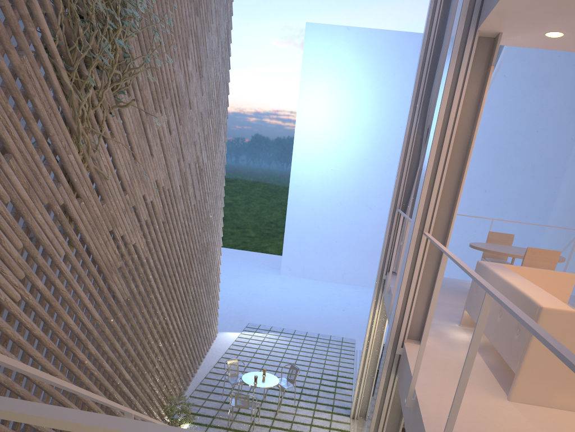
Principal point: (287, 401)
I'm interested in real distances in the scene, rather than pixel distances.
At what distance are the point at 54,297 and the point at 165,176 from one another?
1.56 meters

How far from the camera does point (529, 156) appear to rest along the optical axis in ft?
28.0

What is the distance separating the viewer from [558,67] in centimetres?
793

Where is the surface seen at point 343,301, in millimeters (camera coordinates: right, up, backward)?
(1046, 1885, -8649)

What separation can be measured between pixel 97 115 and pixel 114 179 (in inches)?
11.6

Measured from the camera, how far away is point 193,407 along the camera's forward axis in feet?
12.9

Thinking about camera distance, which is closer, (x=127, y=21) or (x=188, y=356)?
(x=127, y=21)

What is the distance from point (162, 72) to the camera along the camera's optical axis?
2.82m

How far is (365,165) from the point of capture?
8.99 meters

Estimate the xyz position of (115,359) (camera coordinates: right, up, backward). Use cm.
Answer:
(-96, 24, -258)

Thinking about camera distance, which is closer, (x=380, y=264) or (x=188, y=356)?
(x=380, y=264)

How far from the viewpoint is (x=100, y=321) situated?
2.31 m

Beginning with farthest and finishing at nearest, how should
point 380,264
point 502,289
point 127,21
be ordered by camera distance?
point 380,264
point 127,21
point 502,289

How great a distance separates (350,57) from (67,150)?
28.1 ft

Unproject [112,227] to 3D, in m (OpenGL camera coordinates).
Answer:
(-0.89, 0.88, -2.34)

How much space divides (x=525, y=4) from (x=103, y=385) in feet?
7.57

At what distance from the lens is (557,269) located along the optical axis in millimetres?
4818

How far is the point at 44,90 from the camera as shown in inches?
63.6

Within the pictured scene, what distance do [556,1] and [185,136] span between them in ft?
9.13

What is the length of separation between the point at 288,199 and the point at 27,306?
8.62 metres

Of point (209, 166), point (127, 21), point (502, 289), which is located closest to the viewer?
point (502, 289)

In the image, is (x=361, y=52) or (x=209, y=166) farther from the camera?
(x=361, y=52)

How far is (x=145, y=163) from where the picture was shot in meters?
2.70
